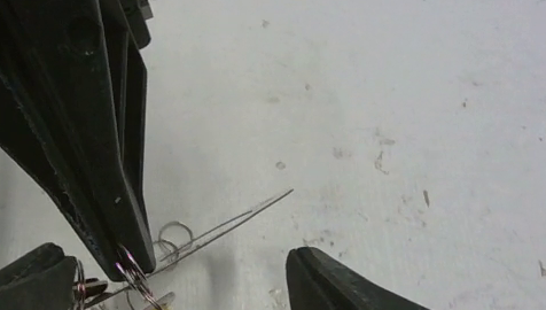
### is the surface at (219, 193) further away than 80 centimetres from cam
Nope.

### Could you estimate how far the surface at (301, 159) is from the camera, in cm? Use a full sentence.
The camera sees the surface at (301, 159) at a depth of 38.2 centimetres.

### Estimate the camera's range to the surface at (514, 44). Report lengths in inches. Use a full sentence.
The camera is separated from the surface at (514, 44) by 19.2 inches.

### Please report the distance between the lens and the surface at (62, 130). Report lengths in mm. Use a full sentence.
The range from the camera to the surface at (62, 130) is 129 millimetres.

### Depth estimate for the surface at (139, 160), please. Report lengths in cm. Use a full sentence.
Measured from the camera, the surface at (139, 160) is 16.8 centimetres away.

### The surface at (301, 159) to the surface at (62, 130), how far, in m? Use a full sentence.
Taking depth into account, the surface at (301, 159) and the surface at (62, 130) are 0.265 metres apart.

